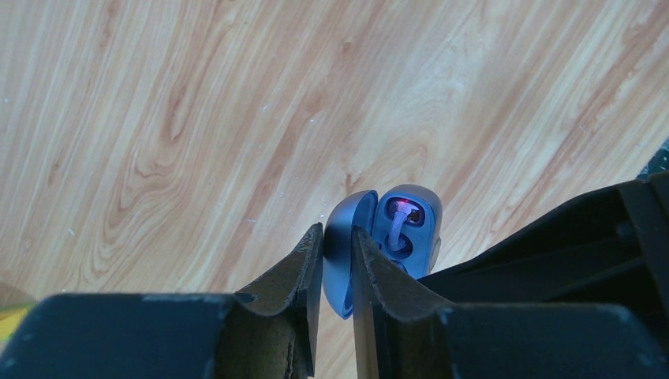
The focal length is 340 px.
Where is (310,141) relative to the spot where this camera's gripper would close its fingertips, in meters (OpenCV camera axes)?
(-0.024, -0.060, 0.139)

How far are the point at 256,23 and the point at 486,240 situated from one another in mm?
264

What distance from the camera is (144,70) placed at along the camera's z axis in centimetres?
28.3

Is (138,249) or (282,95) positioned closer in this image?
(282,95)

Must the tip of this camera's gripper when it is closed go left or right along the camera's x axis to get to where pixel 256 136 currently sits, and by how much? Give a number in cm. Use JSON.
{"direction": "left", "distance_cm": 7.0}

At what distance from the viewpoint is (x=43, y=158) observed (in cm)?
30.5

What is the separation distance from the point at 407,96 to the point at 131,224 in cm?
27.3

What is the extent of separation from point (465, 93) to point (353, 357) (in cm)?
26.3

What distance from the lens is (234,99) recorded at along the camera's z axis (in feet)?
0.93

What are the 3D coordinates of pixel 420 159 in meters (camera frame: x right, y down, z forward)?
(0.067, -0.028, 0.287)

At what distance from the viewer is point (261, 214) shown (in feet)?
1.00

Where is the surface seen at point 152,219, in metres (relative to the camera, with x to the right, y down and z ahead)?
(-0.173, 0.025, 0.312)

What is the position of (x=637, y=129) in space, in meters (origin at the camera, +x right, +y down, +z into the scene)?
(0.239, -0.051, 0.271)

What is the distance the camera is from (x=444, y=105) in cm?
27.6

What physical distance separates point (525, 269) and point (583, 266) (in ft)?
0.05

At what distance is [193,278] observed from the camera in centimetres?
32.3

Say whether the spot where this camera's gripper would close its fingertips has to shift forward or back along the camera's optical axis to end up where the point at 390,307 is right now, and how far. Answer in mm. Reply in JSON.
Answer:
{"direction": "back", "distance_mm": 82}

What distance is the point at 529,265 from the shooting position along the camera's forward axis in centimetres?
9.9

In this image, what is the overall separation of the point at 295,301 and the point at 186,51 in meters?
0.27

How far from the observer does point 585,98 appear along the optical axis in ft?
0.88

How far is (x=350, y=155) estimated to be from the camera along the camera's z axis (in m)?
0.29

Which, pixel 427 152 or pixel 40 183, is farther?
pixel 40 183

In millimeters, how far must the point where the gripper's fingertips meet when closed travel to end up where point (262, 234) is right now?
176

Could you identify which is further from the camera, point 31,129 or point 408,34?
point 31,129

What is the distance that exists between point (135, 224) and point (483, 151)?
31.8 cm
